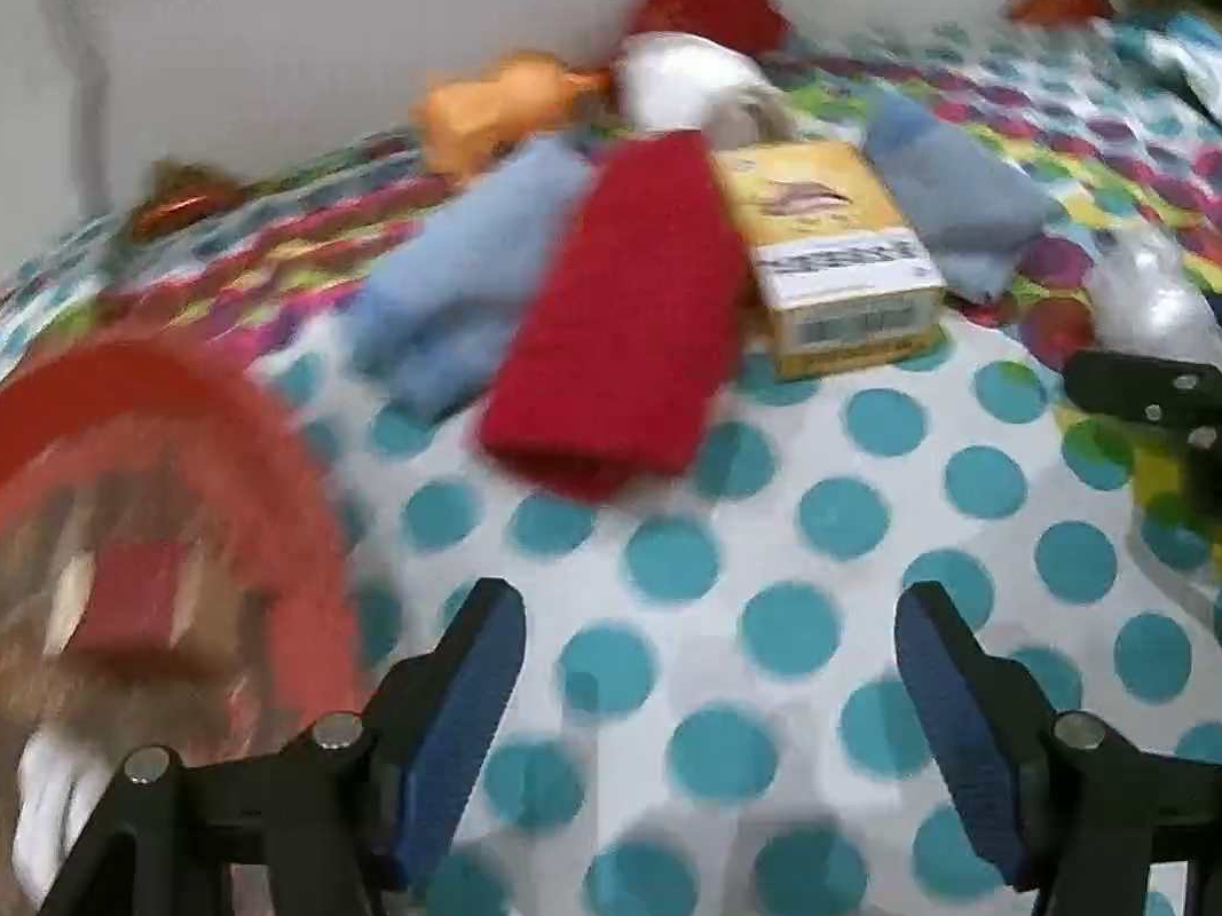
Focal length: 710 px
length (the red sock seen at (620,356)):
0.095 meters
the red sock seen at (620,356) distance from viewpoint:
0.162 meters
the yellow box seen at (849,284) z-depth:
0.191 meters
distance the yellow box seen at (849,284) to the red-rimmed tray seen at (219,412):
0.207 meters
